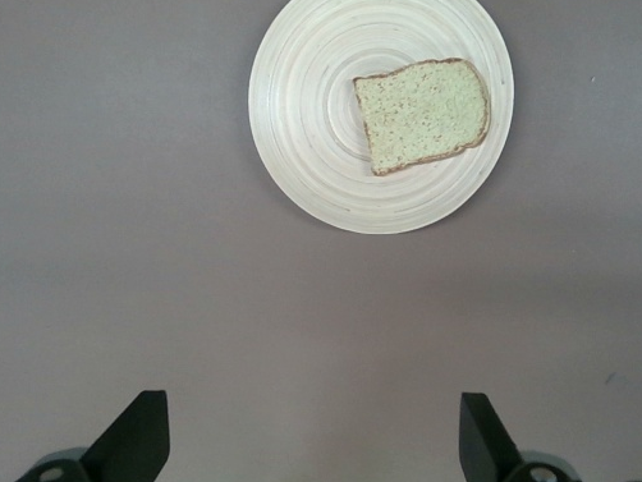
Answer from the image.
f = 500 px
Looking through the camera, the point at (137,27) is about 61.6 centimetres away.
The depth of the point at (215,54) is 61.3 centimetres.
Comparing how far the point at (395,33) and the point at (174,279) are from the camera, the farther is the point at (174,279).
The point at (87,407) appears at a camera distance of 72.9 centimetres.
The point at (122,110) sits 63.9 centimetres from the camera.
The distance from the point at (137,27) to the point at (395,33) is 31.8 centimetres.
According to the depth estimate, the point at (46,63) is 63.9 centimetres from the camera.
